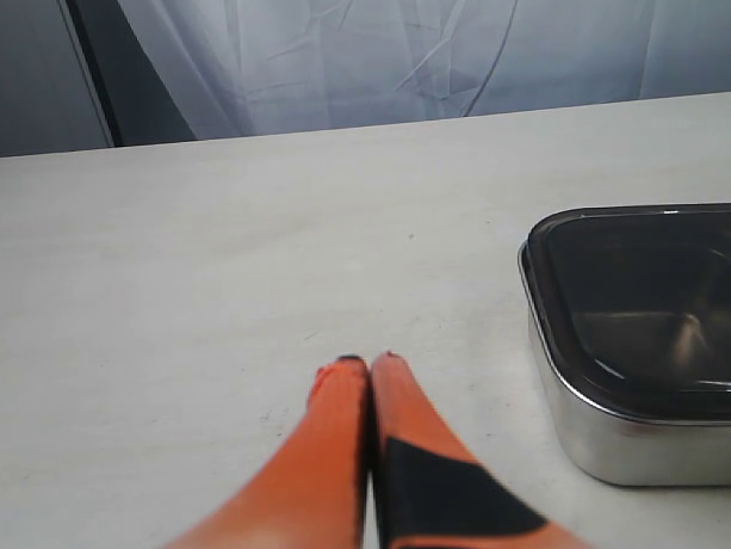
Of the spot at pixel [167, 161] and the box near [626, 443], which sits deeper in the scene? the spot at pixel [167, 161]
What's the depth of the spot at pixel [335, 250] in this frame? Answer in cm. 48cm
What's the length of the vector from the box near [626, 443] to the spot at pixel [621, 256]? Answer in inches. 6in
